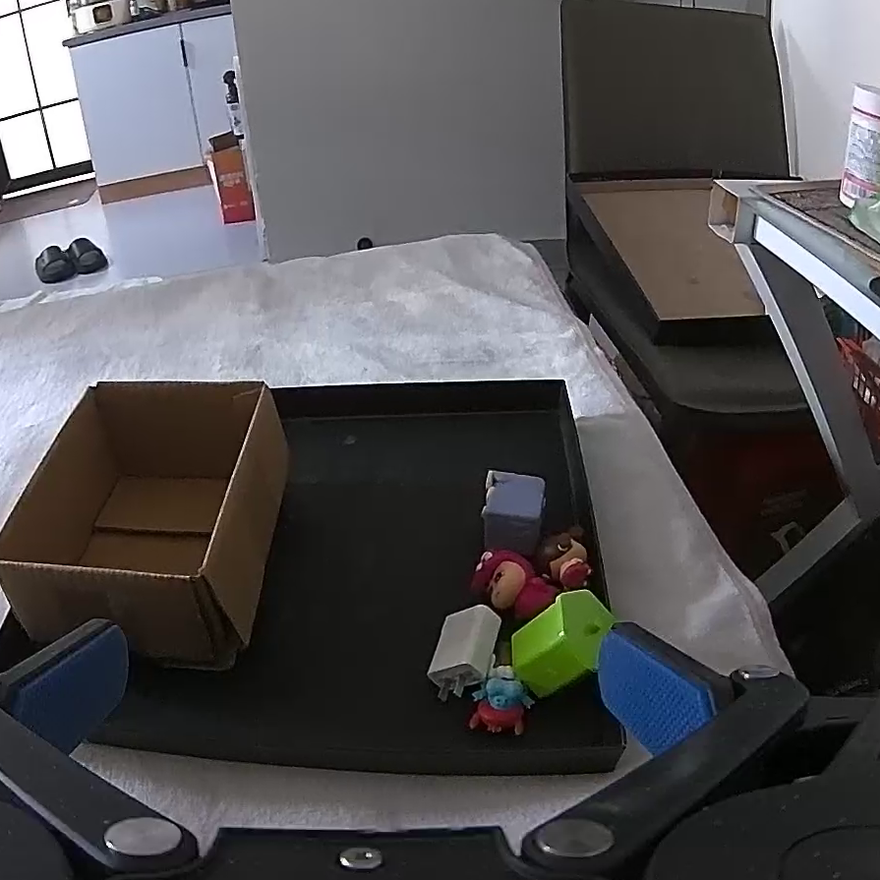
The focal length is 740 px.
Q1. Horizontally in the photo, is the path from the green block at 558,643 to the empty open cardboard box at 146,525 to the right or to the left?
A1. Left

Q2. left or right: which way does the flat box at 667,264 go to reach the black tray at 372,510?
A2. Left

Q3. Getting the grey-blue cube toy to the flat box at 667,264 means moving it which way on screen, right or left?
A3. Right

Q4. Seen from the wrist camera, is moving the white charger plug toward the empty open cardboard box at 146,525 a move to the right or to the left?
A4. Left

